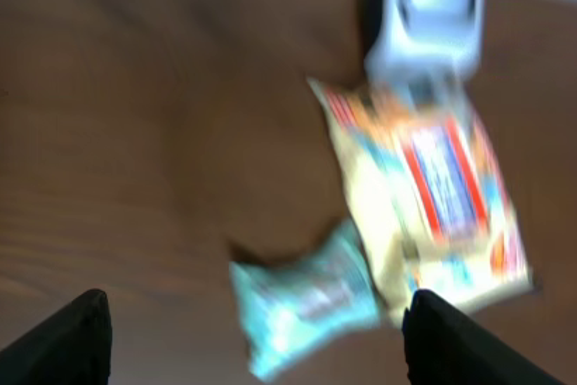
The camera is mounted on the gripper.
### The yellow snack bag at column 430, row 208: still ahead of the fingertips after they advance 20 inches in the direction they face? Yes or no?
no

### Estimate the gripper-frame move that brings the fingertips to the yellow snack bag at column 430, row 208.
Go 5.4 inches to the right, 4.8 inches down and 9.0 inches forward.

